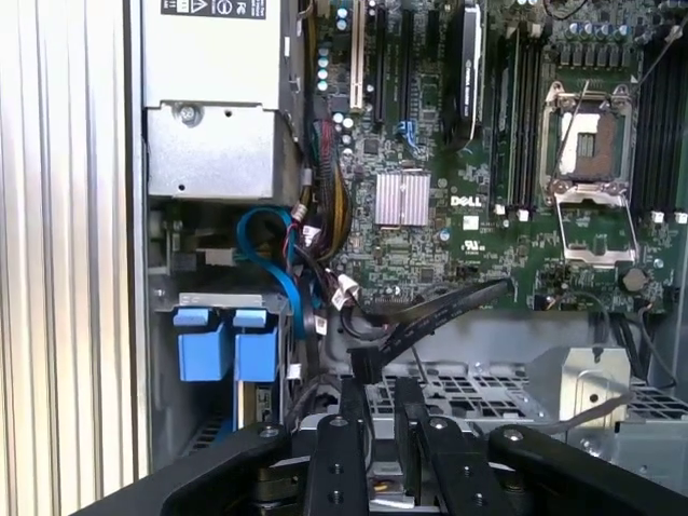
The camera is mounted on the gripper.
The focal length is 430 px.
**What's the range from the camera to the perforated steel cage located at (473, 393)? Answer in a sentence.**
The camera is separated from the perforated steel cage located at (473, 393) by 338 mm.

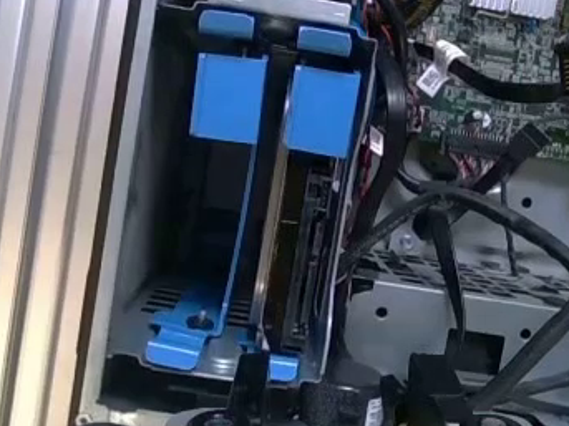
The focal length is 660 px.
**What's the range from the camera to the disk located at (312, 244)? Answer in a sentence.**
The camera is separated from the disk located at (312, 244) by 211 mm.

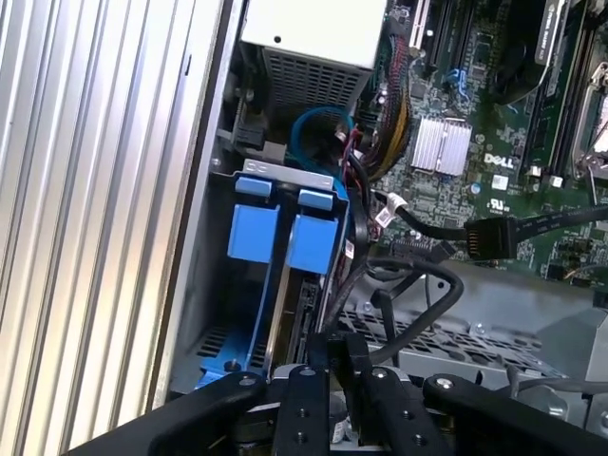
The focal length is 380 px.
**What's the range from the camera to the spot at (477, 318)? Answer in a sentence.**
The camera is separated from the spot at (477, 318) by 339 mm.

